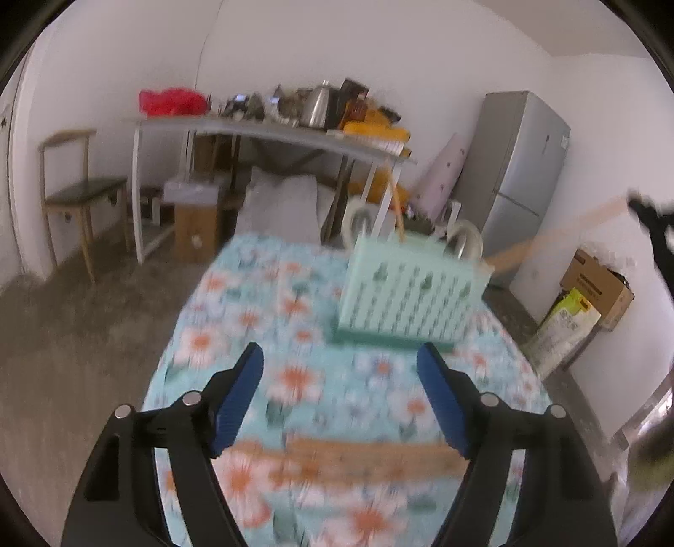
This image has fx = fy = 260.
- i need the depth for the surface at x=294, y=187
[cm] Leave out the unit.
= 134.2
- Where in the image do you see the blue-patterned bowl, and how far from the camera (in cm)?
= Not found
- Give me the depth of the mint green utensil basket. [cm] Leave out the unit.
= 29.8
